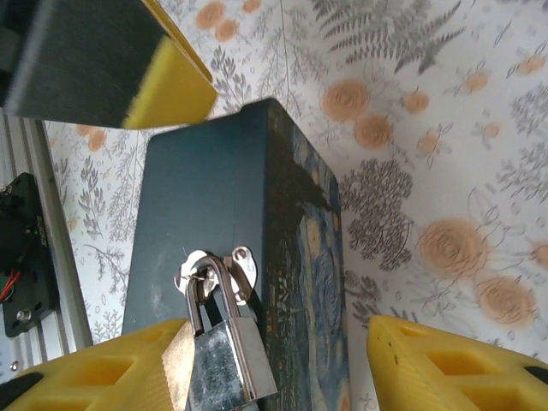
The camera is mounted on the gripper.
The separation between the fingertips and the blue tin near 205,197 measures 8 centimeters.
